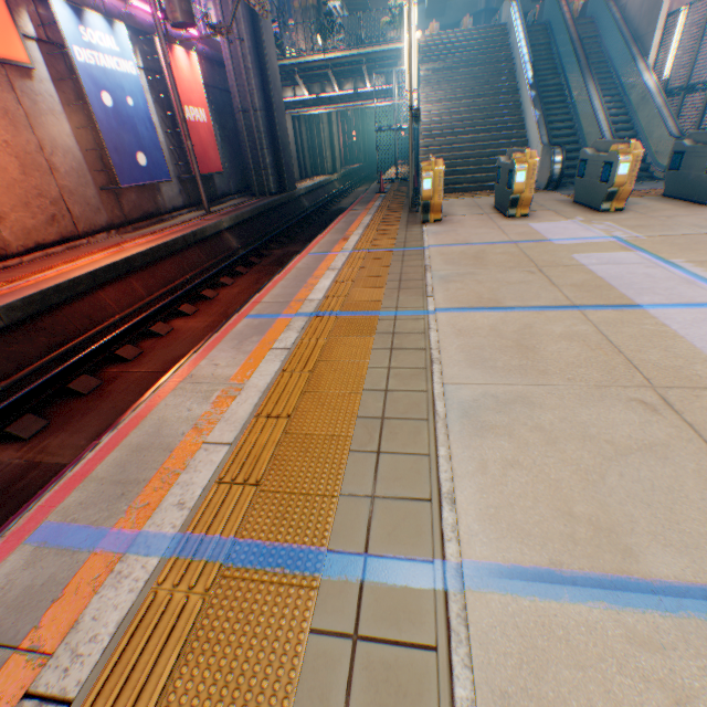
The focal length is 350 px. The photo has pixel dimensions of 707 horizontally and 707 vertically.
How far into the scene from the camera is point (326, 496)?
6.77 ft

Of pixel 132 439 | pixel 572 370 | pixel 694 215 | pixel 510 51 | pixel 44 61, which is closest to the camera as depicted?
pixel 132 439

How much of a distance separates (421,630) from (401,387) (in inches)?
67.6

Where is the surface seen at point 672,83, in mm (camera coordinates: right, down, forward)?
(12136, -10285, 13461)

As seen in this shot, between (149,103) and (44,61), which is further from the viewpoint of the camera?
(149,103)

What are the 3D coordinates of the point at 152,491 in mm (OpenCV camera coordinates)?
(-1265, 868, 2230)

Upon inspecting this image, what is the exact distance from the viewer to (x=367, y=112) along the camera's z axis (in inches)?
1887

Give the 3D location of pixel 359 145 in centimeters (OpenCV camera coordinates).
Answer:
(82, -2826, 4797)

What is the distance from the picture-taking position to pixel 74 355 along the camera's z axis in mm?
6801

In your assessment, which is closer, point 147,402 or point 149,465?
point 149,465

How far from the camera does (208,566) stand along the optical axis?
1763mm

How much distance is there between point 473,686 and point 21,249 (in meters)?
12.0

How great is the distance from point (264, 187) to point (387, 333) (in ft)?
57.1

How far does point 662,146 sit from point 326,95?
56.2 feet

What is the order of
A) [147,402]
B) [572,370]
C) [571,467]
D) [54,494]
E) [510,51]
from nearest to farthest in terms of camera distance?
[571,467] < [54,494] < [572,370] < [147,402] < [510,51]

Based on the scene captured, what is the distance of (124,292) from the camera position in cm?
829

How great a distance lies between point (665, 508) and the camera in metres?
1.80

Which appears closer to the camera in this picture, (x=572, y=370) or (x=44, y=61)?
(x=572, y=370)

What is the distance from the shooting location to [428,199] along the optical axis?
8.18 meters

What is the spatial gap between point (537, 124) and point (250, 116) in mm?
12791

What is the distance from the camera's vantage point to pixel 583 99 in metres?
13.0

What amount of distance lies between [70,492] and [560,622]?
280cm

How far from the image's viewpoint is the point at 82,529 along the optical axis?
2.03m
